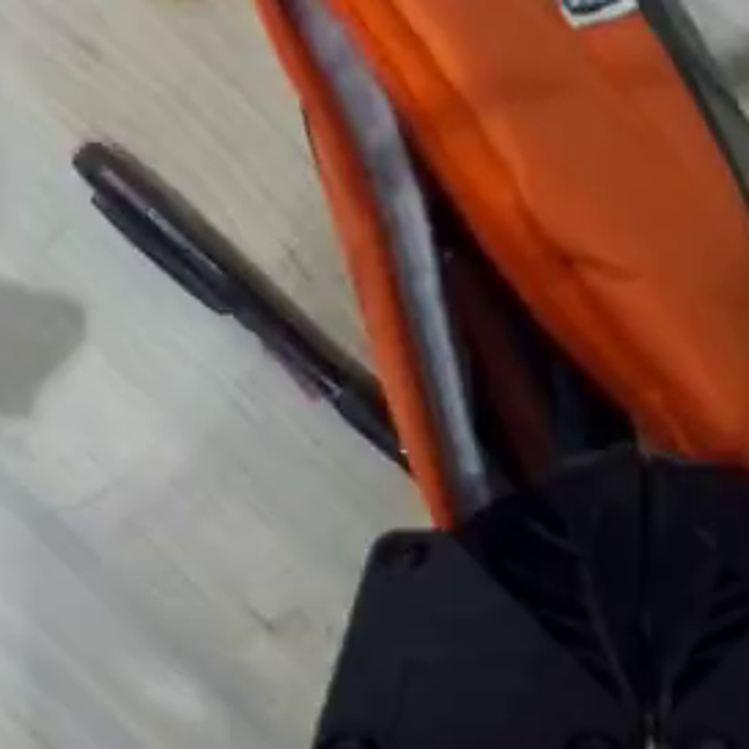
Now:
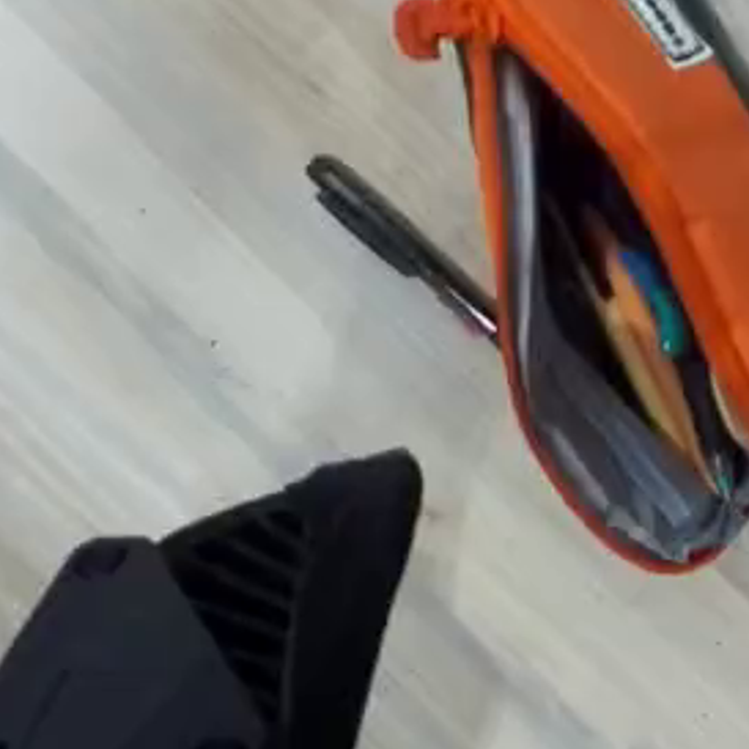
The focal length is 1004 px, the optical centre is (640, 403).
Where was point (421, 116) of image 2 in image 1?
[230, 87]
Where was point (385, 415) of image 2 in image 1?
[206, 498]
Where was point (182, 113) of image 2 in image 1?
out of view
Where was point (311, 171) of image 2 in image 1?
[81, 164]
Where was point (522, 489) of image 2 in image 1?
hidden
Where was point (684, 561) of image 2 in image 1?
hidden
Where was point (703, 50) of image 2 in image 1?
out of view
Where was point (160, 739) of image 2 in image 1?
on the gripper
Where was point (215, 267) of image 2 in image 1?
out of view
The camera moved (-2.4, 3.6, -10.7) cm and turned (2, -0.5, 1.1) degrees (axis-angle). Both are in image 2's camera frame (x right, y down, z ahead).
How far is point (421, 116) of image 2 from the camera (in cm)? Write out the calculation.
Same point in image 1: (230, 87)
Lens distortion: small
With the camera's turn undone = (230, 87) rotated by (-2, 0.5, -1.1) degrees = (239, 134)
Shift in x = 239 − 421 = -182 px
Pixels from centre = 239 − 640 = -401 px
Depth = (focal length × move right − pixels from centre × move ahead) / shift = (1004 × (-2.4) − (-401) × (-10.7)) / (-182) = (-2409.6 − 4290.7) / (-182) = -6700.3 / (-182) = 36.8 cm
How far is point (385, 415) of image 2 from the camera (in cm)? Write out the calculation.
Same point in image 1: (206, 498)
Lens distortion: small
With the camera's turn undone = (206, 498) rotated by (-2, 0.5, -1.1) degrees = (217, 541)
Shift in x = 217 − 385 = -168 px
Pixels from centre = 217 − 640 = -423 px
Depth = (focal length × move right − pixels from centre × move ahead) / shift = (1004 × (-2.4) − (-423) × (-10.7)) / (-168) = (-2409.6 − 4526.1) / (-168) = -6935.7 / (-168) = 41.3 cm
